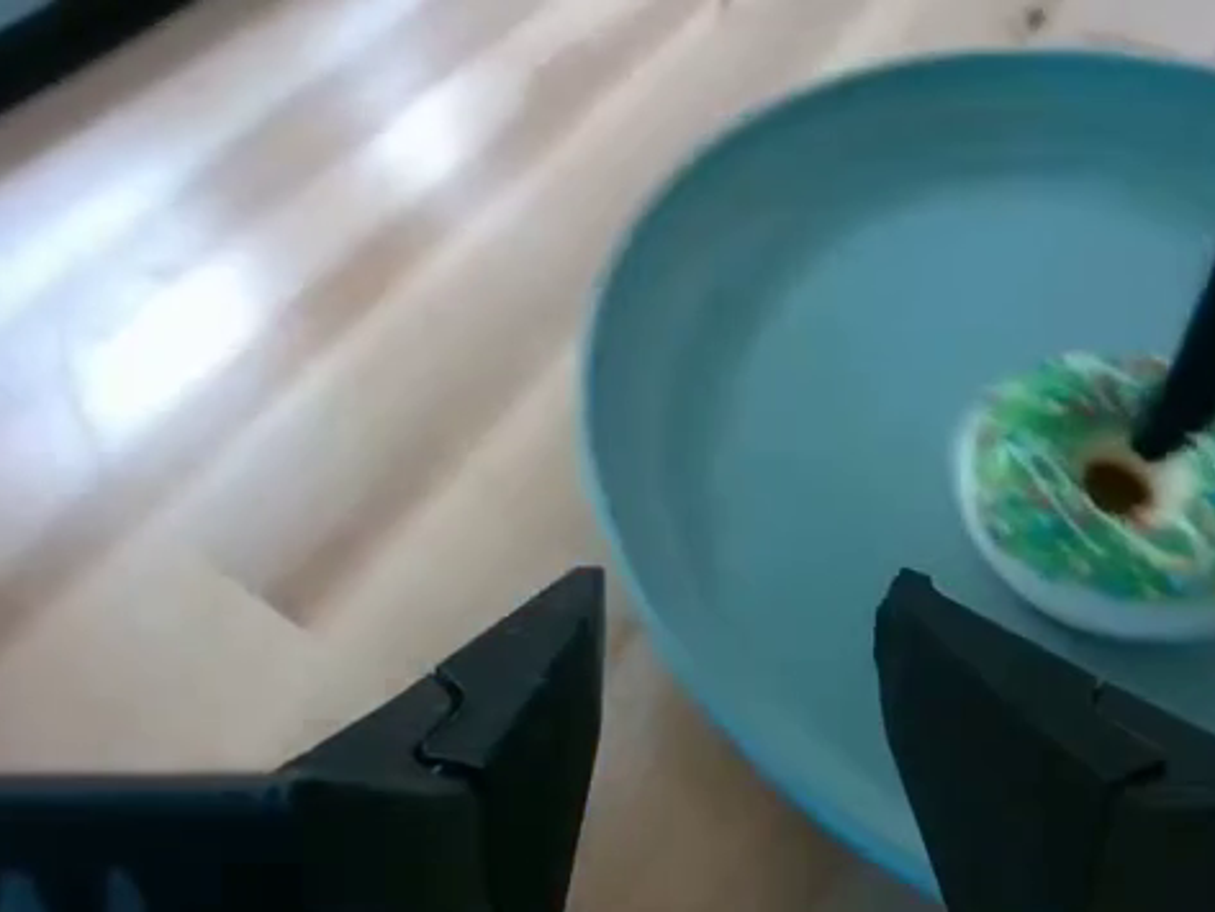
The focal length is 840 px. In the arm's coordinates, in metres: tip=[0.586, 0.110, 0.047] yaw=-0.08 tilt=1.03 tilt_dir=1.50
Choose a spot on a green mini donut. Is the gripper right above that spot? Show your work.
Green mini donut: at (1144, 548)
Where the gripper would land: (751, 667)
Offset right in the picture ≈ 0.058 m
Offset up in the picture ≈ 0.013 m
Picture right, in the arm's axes = (cos(yaw), sin(yaw)) = (cos(-0.08), sin(-0.08)) = (0.997, -0.080)
Picture up, in the arm's axes = (-sin(yaw), cos(yaw)) = (0.080, 0.997)
Move = offset right × picture right + offset up × picture up = 0.058 × (0.997, -0.080) + 0.013 × (0.080, 0.997) = (0.059, 0.008) m
Goal = tip + move = (0.586, 0.110) + (0.059, 0.008) = (0.645, 0.118) m
Distance to move = √(0.059² + 0.008²) = 0.060 m
Lined up (within 0.02 m)? 0.060 ≥ 0.02, so no
